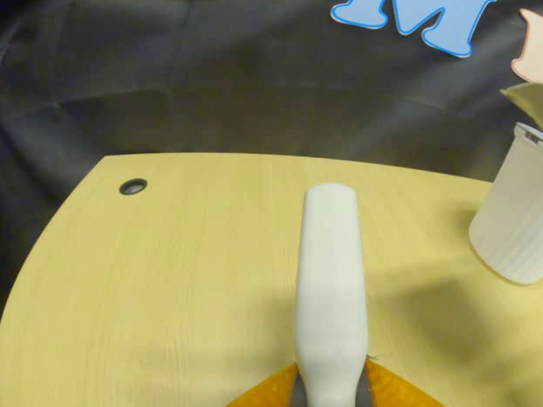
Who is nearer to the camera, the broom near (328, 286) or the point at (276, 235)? the broom near (328, 286)
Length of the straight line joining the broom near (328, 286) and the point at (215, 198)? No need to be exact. 38 cm
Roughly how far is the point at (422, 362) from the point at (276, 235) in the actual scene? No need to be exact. 28 cm
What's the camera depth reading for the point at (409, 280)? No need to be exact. 34 cm
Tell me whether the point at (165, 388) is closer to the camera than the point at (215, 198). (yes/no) yes
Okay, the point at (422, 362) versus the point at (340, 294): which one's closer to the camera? the point at (340, 294)
